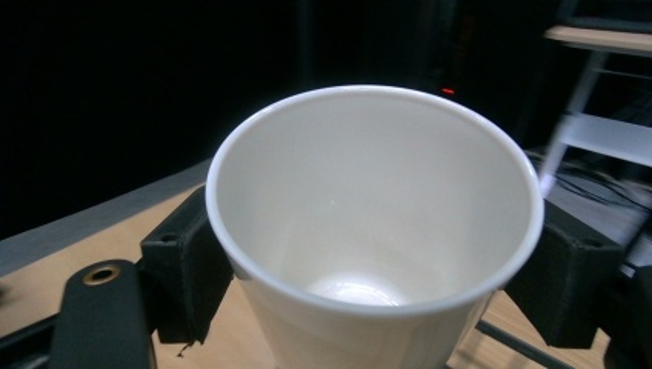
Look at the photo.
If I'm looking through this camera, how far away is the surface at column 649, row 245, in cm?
134.8 cm
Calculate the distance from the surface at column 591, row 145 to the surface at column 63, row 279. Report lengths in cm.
202.9 cm
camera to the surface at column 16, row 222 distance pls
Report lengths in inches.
25.8 in
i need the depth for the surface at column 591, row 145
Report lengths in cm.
160.7 cm
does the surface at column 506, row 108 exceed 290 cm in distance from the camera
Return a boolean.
False
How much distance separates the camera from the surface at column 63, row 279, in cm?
36.9 cm
